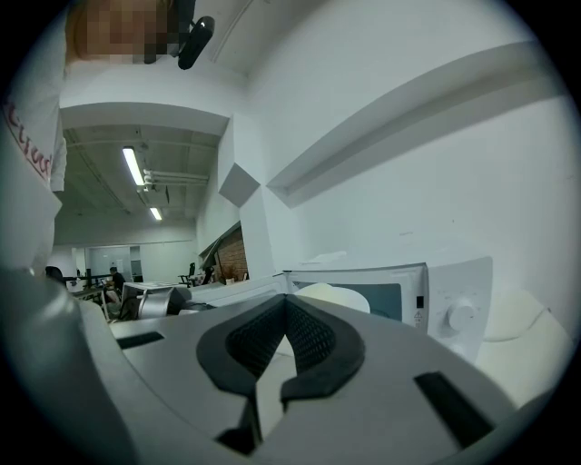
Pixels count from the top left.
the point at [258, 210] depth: 82 centimeters
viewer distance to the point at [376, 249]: 50 centimeters
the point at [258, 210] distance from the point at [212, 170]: 210 centimeters
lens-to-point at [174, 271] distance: 354 centimeters
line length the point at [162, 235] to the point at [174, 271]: 124 centimeters
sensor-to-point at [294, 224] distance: 85 centimeters
